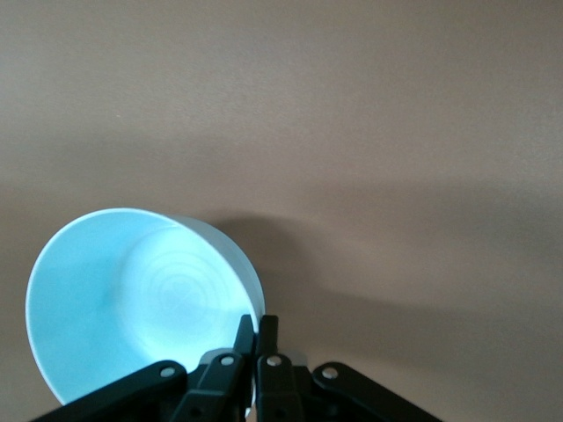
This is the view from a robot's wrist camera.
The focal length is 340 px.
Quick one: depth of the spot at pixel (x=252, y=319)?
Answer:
about 15cm
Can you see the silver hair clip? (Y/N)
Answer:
N
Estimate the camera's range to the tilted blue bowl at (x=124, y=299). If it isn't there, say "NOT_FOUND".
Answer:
about 20cm
